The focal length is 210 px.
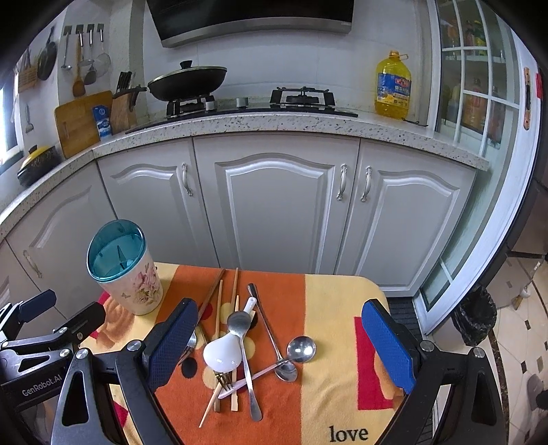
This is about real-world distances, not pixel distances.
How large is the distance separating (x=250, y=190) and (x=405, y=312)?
0.91 m

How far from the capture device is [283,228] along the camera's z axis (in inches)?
26.20

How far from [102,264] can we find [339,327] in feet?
1.40

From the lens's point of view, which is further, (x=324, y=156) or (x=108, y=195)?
(x=108, y=195)

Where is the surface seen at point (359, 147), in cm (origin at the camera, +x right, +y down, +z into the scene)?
(21.4, -24.4, 46.8)

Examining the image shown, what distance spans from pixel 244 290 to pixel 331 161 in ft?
1.26

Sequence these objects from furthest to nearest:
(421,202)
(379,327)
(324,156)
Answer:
(421,202) > (324,156) > (379,327)

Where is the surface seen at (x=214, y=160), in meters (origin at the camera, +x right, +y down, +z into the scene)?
(-0.171, -0.229, 0.536)

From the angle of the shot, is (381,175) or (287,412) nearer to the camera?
(287,412)

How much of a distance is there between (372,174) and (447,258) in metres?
0.56

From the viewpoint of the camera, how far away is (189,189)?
0.60 metres

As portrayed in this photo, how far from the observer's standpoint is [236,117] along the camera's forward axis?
43.3 centimetres

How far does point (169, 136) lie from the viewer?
470mm

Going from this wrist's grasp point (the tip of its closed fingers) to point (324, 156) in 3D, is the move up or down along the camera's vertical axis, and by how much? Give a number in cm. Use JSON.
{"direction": "up", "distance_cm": 25.7}

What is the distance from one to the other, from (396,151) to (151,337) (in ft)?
1.99

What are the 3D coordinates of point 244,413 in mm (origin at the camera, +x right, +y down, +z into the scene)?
(-42, 227, 210)

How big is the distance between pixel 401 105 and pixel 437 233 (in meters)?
0.58

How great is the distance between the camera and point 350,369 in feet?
0.83

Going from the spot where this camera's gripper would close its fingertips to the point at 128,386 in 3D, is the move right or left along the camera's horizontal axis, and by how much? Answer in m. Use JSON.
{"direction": "left", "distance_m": 0.050}

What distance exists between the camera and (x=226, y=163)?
0.54 m

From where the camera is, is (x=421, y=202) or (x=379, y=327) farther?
(x=421, y=202)

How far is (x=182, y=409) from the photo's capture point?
20.4 cm

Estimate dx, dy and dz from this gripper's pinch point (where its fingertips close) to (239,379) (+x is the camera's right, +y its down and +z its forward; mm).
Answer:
(-53, 156, 121)

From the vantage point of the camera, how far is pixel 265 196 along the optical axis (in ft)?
1.96

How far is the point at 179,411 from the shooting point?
20.1 centimetres

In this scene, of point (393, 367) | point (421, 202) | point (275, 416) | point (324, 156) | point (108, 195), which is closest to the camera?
point (393, 367)

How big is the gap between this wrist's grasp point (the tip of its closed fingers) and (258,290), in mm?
251
